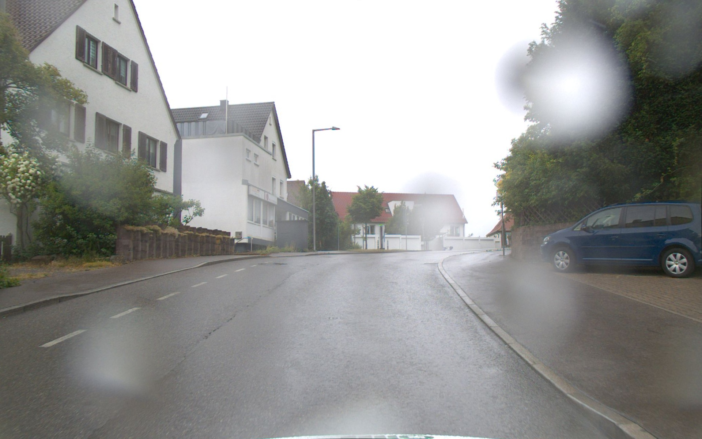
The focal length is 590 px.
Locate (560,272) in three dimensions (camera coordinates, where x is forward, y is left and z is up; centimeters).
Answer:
(1446, -499, -132)

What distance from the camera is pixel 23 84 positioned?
10646 millimetres

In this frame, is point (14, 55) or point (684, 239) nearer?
point (14, 55)

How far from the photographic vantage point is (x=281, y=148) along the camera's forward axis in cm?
4879

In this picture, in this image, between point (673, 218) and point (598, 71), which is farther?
point (598, 71)

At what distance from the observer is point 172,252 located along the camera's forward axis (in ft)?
68.5

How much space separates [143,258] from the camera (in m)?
18.3

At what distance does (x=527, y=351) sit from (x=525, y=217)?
41.2 ft

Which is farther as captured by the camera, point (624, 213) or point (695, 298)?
point (624, 213)

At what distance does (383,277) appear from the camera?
14709 mm

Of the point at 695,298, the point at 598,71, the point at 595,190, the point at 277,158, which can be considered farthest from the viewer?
the point at 277,158

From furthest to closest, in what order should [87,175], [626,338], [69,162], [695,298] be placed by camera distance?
[69,162], [87,175], [695,298], [626,338]

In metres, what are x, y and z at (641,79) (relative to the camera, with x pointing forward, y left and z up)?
(14.45, -6.97, 3.18)

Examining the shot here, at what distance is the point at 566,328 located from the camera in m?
7.75

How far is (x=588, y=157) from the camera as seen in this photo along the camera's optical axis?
15.2 m

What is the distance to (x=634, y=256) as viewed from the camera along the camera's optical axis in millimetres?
13657

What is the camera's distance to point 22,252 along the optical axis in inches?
709

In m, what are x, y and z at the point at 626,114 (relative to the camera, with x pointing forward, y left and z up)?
(14.72, -6.72, 2.42)

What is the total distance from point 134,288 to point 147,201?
7063 millimetres

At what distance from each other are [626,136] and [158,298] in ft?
37.9

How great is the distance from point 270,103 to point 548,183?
32.1 meters

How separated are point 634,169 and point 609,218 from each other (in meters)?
1.39

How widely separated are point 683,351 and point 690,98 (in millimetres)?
9730
